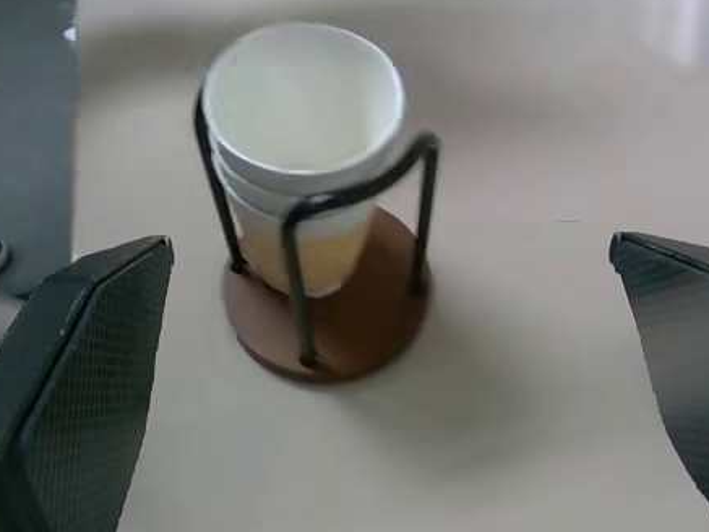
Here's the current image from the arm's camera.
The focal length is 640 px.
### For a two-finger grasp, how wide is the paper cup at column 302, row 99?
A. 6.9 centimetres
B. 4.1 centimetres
A

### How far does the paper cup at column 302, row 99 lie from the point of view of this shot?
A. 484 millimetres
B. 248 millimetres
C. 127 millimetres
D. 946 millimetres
B

